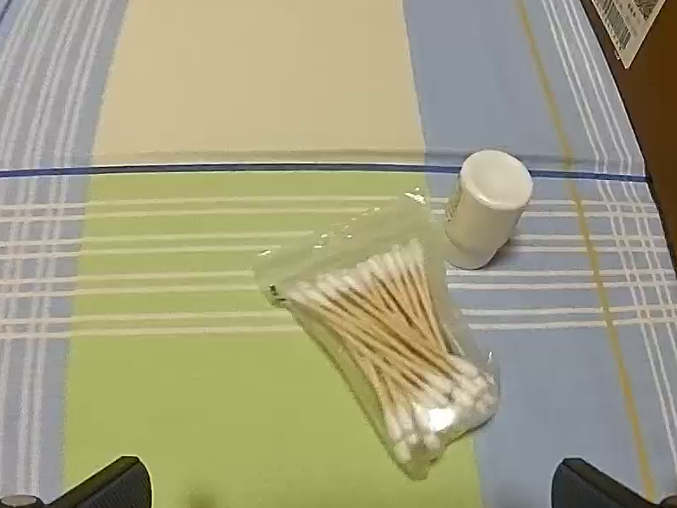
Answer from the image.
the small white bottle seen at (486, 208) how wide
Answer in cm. 2.5
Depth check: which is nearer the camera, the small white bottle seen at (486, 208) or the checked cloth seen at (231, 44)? small white bottle
